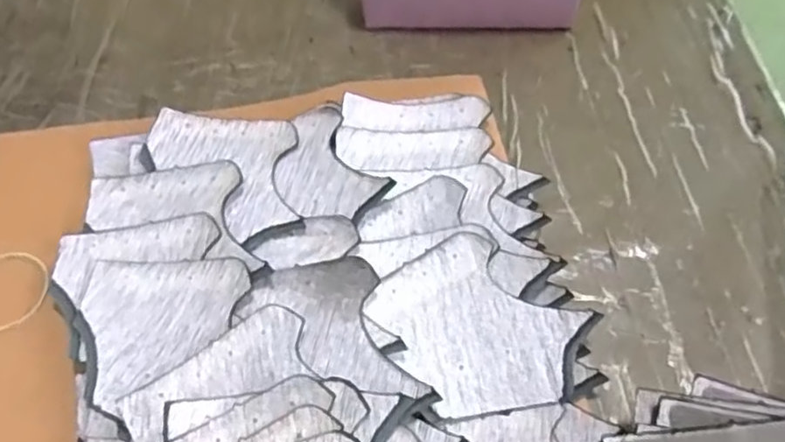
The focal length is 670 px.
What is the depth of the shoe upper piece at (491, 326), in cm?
37.5
